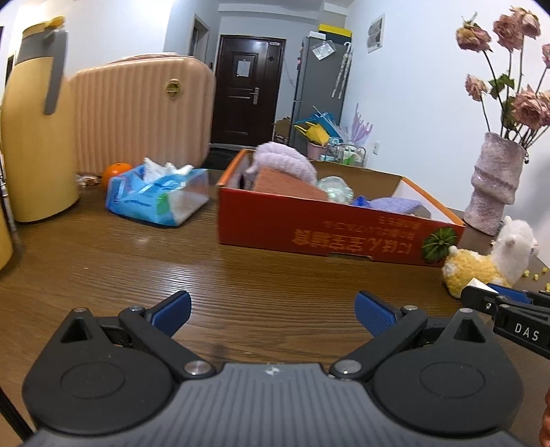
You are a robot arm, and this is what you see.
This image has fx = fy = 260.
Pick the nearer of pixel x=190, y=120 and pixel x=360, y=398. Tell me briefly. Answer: Pixel x=190, y=120 and pixel x=360, y=398 differ in depth, and the closer of them is pixel x=360, y=398.
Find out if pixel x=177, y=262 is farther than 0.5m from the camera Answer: no
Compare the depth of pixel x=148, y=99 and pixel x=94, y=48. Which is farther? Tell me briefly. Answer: Between pixel x=148, y=99 and pixel x=94, y=48, the greater distance from the camera belongs to pixel x=94, y=48.
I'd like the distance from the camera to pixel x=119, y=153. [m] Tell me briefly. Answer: The camera is separated from pixel x=119, y=153 by 0.404m.
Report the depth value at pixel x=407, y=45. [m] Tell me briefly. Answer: Pixel x=407, y=45 has a depth from the camera of 1.169m.
